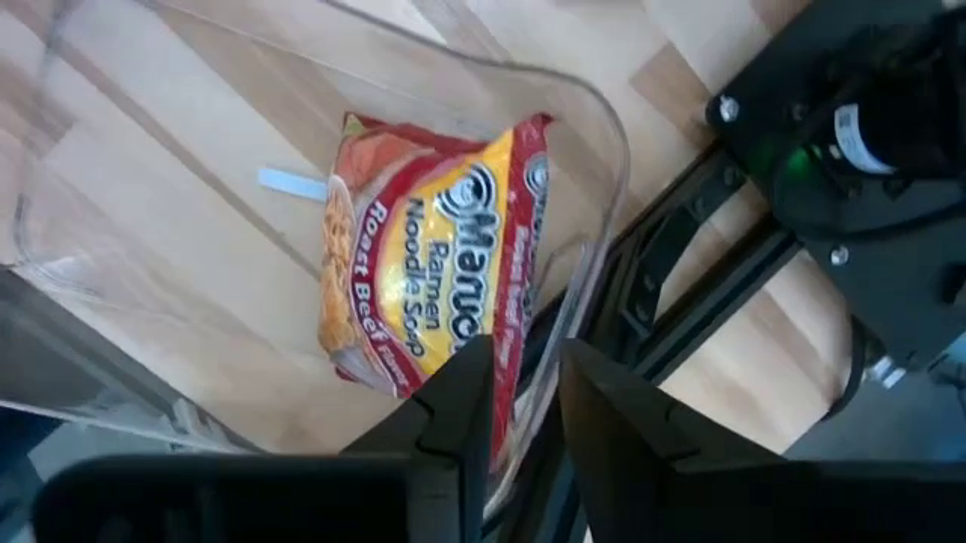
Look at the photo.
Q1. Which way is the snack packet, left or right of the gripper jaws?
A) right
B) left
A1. B

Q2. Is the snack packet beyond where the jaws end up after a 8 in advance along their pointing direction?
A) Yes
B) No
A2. B

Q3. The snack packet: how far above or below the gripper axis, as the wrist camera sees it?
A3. up 0.7 in

